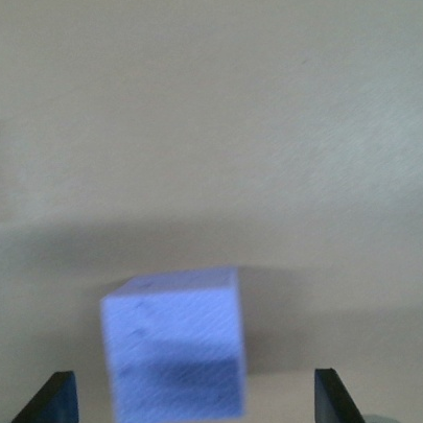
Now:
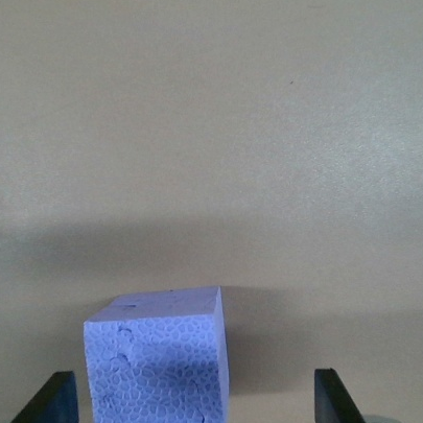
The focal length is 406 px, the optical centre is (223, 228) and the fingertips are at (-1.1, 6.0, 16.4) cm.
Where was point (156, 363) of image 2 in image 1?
[174, 338]
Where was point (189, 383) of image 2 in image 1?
[207, 358]
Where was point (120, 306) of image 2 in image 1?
[137, 284]
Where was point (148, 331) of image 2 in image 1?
[165, 307]
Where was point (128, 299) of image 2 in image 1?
[145, 278]
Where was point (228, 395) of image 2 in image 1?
[244, 370]
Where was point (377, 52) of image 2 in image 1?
[391, 29]
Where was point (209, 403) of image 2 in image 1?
[227, 378]
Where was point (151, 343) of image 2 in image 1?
[169, 318]
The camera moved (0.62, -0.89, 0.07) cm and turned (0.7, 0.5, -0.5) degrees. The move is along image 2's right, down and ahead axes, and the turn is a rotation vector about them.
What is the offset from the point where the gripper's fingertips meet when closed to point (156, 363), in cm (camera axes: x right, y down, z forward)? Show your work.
Match in image 1: (174, 338)
Lens distortion: small
With the camera's turn undone = (174, 338) rotated by (-0.7, -0.5, 0.5) degrees = (169, 343)
Parallax in y = 343 - 363 = -20 px
Pixels from centre = 343 - 228 = 115 px
Depth = (focal length * move down - pixels from centre * move ahead) / parallax = (406 * (-0.89) - 115 * 0.07) / (-20) = (-361.34 - 8.05) / (-20) = -369.39 / (-20) = 18.5 cm
Right of the camera = (x - centre x) * depth / focal length = (156 - 223) * 18.5 / 406 = -3.1 cm
Down from the camera = (y - centre y) * depth / focal length = (363 - 228) * 18.5 / 406 = 6.2 cm
From the fingertips = (right, down, depth) - fingertips = (-3.1, 6.2, 18.5) - (-1.1, 6.0, 16.4) = (-2.0, 0.2, 2.1) cm
Would closing now pinch that exact spot? no
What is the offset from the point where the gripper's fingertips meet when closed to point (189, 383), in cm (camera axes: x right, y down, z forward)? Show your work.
Match in image 1: (207, 358)
Lens distortion: small
With the camera's turn undone = (207, 358) rotated by (-0.7, -0.5, 0.5) degrees = (202, 363)
Parallax in y = 363 - 383 = -20 px
Pixels from centre = 363 - 228 = 135 px
Depth = (focal length * move down - pixels from centre * move ahead) / parallax = (406 * (-0.89) - 135 * 0.07) / (-20) = (-361.34 - 9.45) / (-20) = -370.79 / (-20) = 18.5 cm
Right of the camera = (x - centre x) * depth / focal length = (189 - 223) * 18.5 / 406 = -1.5 cm
Down from the camera = (y - centre y) * depth / focal length = (383 - 228) * 18.5 / 406 = 7.1 cm
From the fingertips = (right, down, depth) - fingertips = (-1.5, 7.1, 18.5) - (-1.1, 6.0, 16.4) = (-0.4, 1.1, 2.1) cm
Would closing now pinch that exact spot? no
